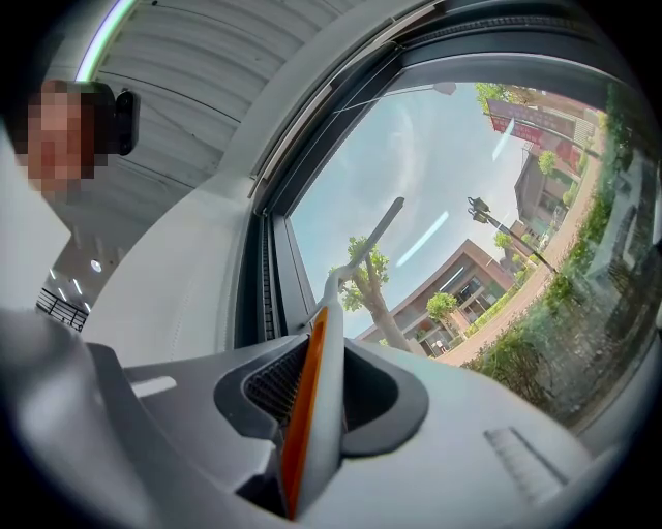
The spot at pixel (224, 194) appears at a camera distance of 0.573 m.
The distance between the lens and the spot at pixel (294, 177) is 0.465 m.
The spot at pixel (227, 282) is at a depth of 0.304 m.
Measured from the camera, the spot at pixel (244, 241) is 0.430 m away.
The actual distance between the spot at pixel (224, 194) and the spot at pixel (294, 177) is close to 0.352 m.
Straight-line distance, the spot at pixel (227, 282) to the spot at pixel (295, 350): 0.291 m.
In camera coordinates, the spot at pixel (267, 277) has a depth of 0.304 m.
